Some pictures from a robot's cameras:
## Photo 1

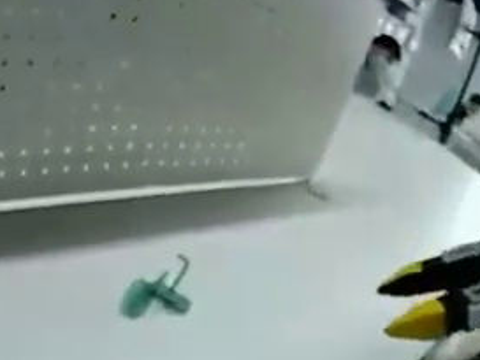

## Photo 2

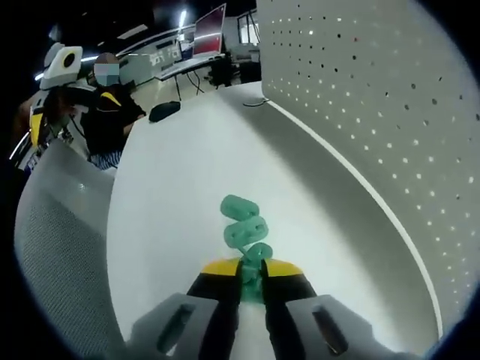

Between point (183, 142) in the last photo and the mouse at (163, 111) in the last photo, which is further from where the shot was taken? The mouse at (163, 111) in the last photo.
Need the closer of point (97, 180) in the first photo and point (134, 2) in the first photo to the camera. Point (134, 2) in the first photo.
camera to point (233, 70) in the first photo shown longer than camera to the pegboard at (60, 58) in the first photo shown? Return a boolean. True
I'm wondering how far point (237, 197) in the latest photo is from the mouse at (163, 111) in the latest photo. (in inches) Approximately 14.3 inches.
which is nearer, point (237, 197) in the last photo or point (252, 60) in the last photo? Point (237, 197) in the last photo.
